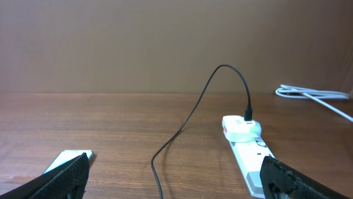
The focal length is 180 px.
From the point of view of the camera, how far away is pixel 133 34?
0.56 metres

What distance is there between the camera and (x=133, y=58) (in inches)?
23.23

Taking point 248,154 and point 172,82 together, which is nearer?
point 248,154

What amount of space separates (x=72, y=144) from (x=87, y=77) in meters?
0.30

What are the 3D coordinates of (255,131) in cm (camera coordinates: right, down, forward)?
(15.6, 6.3, 34.3)

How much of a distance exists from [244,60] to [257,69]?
0.05m

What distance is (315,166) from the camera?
0.32 meters

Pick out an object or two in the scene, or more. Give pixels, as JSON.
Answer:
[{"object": "cable", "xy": [184, 124]}]

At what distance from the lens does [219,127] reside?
1.457 feet

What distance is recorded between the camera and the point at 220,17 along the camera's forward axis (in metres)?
0.52

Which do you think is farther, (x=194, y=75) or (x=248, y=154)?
(x=194, y=75)

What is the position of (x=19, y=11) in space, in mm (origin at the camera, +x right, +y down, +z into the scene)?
(-475, -269, 544)

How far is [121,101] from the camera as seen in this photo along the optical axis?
0.59 meters

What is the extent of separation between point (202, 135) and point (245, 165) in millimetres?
130

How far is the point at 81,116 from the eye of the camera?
50.4 cm

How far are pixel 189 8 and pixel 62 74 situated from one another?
48.6 cm

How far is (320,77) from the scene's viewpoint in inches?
22.95

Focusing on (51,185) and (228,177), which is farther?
(228,177)
